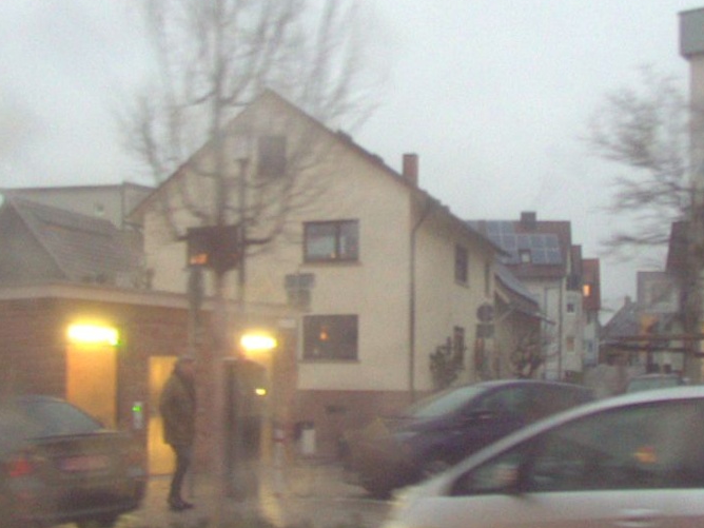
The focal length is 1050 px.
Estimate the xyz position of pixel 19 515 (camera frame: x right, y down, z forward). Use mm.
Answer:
(-2866, 2107, 8841)

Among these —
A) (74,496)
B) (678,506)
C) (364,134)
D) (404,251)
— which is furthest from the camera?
(404,251)

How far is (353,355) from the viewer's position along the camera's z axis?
2967 cm

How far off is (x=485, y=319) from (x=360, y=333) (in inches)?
196

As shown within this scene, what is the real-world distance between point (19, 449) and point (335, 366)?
20.9m

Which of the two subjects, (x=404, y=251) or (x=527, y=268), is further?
(x=527, y=268)

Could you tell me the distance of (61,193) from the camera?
52632 mm

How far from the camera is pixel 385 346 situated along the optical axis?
95.9 feet

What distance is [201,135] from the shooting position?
8.36 meters

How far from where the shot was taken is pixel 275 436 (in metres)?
13.5

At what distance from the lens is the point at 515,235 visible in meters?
78.0

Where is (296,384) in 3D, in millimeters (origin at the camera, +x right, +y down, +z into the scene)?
(-1078, 2278, 20342)

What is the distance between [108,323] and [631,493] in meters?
12.2

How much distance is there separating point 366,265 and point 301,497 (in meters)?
16.3

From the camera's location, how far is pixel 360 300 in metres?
29.6

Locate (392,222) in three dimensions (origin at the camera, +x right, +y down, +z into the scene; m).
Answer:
(1.11, -1.09, 29.54)

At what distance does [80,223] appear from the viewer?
4802 centimetres

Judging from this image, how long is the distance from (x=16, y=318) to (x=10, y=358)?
1.96 ft

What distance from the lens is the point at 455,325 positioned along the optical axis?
34.6 meters

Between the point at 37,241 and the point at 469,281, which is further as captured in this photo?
the point at 37,241

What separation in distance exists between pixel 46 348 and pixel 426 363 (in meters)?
16.9

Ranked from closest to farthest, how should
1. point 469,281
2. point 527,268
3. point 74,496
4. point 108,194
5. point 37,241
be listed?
point 74,496 → point 469,281 → point 37,241 → point 108,194 → point 527,268

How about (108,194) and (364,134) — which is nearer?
(364,134)
